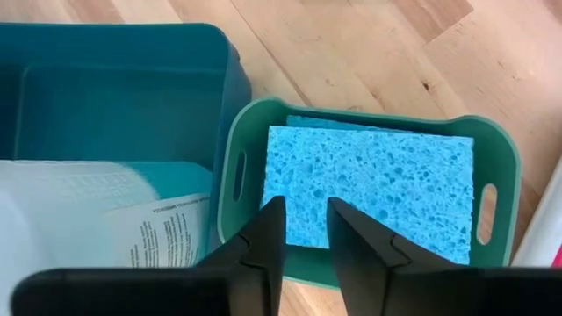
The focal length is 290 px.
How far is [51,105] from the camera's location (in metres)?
0.268

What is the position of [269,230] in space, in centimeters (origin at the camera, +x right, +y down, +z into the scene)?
(-0.4, 1.8, 7.5)

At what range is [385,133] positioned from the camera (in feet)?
0.474

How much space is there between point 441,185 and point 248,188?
0.116 metres

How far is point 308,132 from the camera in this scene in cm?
15.1

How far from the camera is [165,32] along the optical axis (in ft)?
0.571

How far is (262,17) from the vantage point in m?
0.228

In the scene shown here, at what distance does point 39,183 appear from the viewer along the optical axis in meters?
0.102

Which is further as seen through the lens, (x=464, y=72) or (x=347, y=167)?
(x=464, y=72)

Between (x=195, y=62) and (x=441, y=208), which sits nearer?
(x=441, y=208)

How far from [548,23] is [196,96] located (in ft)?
0.838

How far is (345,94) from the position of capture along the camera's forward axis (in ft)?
0.703

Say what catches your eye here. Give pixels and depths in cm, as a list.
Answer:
- blue sponge [373,186]: 14.3 cm
- small green basket [496,166]: 14.8 cm

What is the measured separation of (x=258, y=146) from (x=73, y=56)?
191 mm

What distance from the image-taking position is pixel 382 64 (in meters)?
0.209

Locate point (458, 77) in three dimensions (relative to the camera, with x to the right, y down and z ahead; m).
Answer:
(0.123, -0.058, 0.198)

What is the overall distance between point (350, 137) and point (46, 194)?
130 millimetres

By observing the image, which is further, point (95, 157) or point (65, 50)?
point (95, 157)
